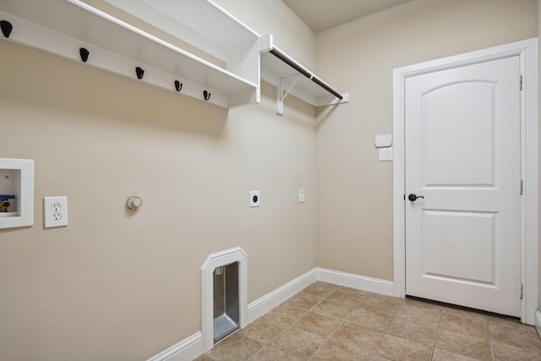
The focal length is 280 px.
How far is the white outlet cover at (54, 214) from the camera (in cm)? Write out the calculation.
Endpoints: (55, 196), (55, 227)
Physical size ≈ 12.1 cm
Size in the image = 227 - 196 = 31 px
Depth = focal length × physical size / size in the image = 280 × 12.1 / 31 = 109.3 cm
